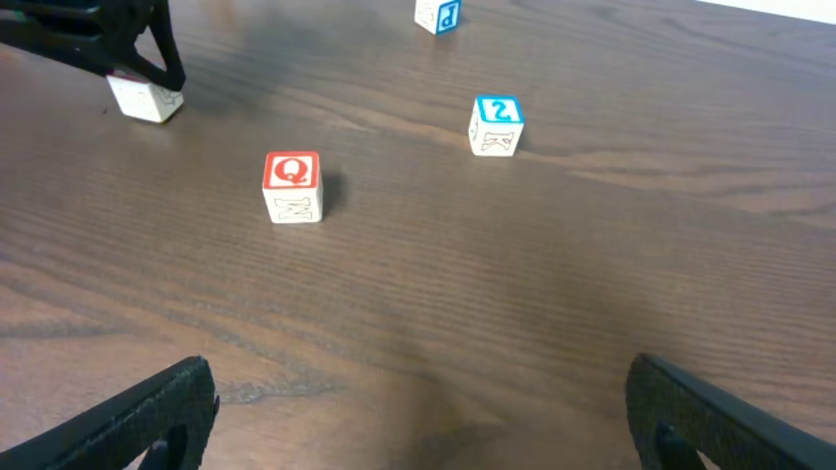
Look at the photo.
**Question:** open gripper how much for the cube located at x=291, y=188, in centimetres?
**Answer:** 3.2 cm

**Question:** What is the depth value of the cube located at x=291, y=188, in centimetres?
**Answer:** 23.4 cm

